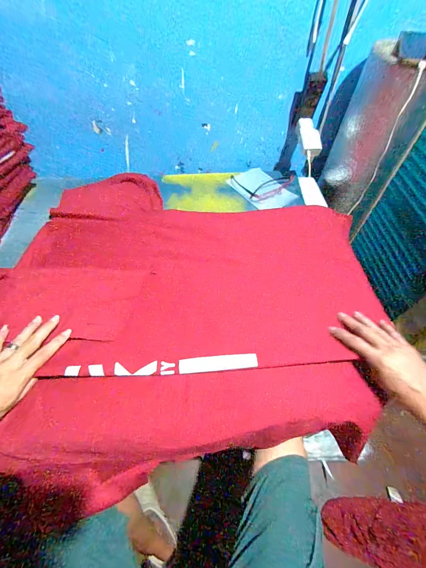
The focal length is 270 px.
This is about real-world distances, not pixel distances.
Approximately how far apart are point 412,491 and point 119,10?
3.459 feet

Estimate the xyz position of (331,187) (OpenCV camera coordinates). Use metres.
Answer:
(0.341, -0.277, 0.786)

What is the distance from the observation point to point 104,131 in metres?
0.728

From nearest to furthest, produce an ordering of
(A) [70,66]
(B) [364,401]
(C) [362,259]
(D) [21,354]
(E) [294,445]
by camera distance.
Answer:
1. (D) [21,354]
2. (B) [364,401]
3. (E) [294,445]
4. (A) [70,66]
5. (C) [362,259]

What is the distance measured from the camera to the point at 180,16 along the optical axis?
0.582 metres

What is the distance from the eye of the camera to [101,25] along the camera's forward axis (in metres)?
0.597

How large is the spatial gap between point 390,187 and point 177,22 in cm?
68.1

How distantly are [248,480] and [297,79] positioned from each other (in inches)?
36.34

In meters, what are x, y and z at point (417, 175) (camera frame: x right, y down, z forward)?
(0.537, -0.286, 0.717)

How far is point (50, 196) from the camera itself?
0.761 m

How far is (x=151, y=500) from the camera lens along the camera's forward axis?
867mm

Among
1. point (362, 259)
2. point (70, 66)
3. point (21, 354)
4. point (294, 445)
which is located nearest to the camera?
point (21, 354)

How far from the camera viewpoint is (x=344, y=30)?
591mm

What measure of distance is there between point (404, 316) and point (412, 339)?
0.065 m

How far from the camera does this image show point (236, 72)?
0.670 m

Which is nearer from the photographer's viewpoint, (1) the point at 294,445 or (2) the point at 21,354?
(2) the point at 21,354

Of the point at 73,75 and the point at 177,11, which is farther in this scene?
the point at 73,75

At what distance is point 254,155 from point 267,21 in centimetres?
29.0

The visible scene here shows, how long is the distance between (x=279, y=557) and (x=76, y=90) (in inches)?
42.15

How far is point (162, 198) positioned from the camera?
71.6 cm

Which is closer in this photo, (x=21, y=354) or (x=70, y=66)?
(x=21, y=354)

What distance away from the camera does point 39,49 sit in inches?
23.61

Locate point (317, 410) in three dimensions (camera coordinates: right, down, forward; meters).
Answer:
(0.220, 0.266, 0.576)
